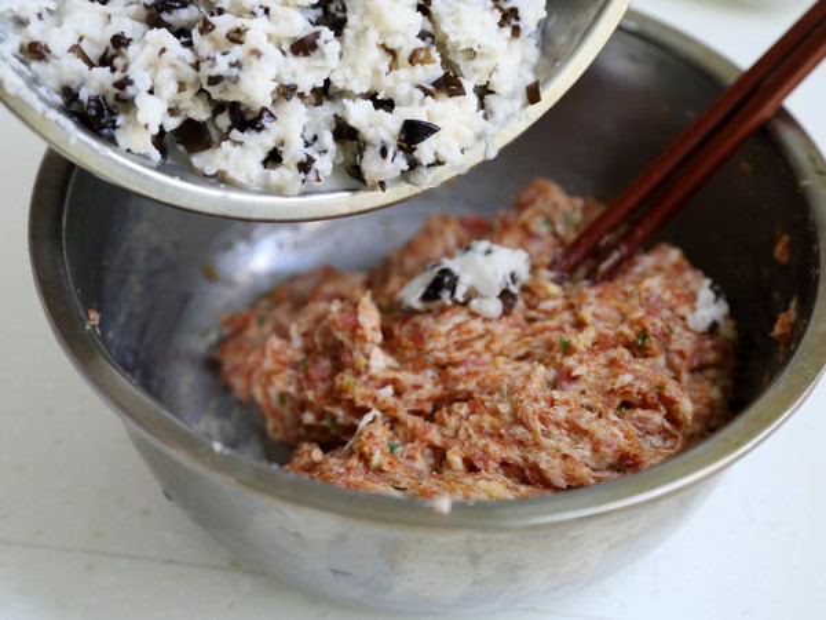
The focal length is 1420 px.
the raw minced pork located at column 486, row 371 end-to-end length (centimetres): 14.5
